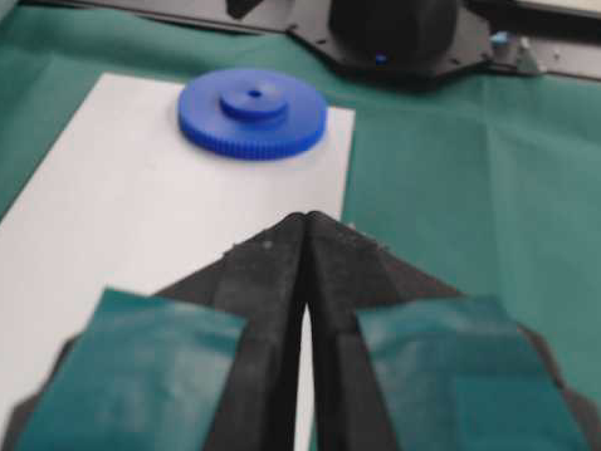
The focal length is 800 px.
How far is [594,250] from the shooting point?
1.830 ft

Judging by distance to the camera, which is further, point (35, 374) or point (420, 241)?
point (420, 241)

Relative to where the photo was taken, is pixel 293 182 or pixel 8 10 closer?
pixel 293 182

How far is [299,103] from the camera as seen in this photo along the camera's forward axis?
2.108 ft

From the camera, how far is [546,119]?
0.700 m

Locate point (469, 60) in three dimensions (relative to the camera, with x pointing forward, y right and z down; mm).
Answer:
(742, 157, -153)

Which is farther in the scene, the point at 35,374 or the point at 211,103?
the point at 211,103

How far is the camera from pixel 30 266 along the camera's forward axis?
18.95 inches

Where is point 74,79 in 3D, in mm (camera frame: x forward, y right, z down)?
(675, -192, -124)

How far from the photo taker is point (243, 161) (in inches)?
23.53

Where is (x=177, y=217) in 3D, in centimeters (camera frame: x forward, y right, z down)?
(53.5, -8.2, -0.5)

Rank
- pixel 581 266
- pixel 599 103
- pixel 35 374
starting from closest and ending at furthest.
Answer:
pixel 35 374 → pixel 581 266 → pixel 599 103

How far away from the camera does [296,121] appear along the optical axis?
2.039 feet

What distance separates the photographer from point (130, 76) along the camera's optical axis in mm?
694

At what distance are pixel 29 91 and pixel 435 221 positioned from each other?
34.8 centimetres

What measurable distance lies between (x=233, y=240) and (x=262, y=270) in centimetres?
41.1

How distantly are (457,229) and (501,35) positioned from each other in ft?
1.168

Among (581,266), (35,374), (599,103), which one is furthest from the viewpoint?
(599,103)

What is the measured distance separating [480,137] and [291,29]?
0.221 meters

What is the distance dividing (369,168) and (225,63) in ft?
0.642

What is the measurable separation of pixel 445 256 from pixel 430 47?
0.279 m

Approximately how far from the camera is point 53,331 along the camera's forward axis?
0.442m

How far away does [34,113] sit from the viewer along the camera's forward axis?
62.4 centimetres
